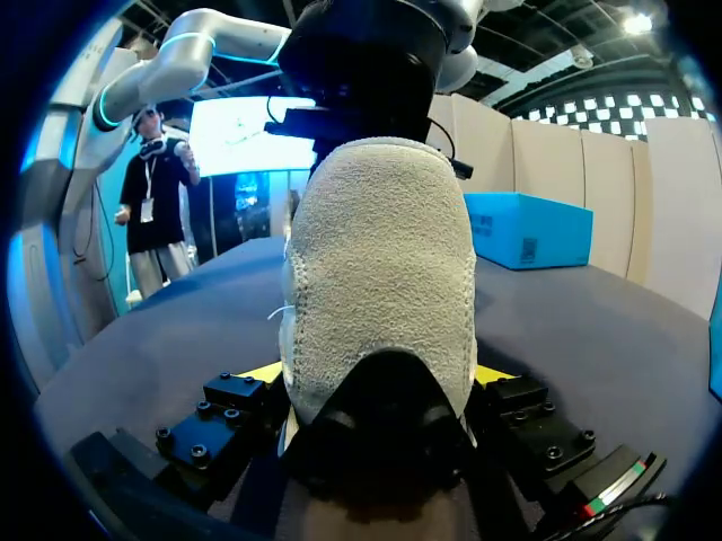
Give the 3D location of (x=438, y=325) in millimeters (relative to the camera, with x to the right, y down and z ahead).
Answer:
(19, 15, 71)

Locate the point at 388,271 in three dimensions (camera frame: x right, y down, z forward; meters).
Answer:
(0.004, -0.002, 0.072)

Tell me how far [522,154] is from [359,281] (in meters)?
2.51

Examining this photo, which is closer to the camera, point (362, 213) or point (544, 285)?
point (362, 213)

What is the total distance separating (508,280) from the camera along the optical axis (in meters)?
0.34

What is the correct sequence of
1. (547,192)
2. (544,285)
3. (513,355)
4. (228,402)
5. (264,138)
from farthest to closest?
(547,192) → (264,138) → (544,285) → (513,355) → (228,402)

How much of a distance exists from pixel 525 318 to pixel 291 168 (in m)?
1.86

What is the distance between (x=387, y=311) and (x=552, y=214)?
1.548 ft

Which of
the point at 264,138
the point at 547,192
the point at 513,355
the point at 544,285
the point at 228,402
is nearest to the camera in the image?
the point at 228,402

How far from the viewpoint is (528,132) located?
1.64m

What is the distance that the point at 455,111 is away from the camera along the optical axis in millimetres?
1489

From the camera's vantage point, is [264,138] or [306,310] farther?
[264,138]

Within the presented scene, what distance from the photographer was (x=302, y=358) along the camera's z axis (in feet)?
0.23

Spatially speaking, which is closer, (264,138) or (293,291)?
(293,291)

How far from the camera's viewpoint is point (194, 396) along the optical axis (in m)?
0.11

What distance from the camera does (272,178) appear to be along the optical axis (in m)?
1.80

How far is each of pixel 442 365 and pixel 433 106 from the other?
2.11 meters

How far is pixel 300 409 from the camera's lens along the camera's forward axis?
0.07m

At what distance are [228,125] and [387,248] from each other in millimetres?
1974

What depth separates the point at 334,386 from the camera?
67mm

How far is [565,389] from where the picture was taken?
11.0cm

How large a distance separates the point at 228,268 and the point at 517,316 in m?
0.49

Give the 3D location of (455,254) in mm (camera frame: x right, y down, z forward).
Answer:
(27, -8, 79)
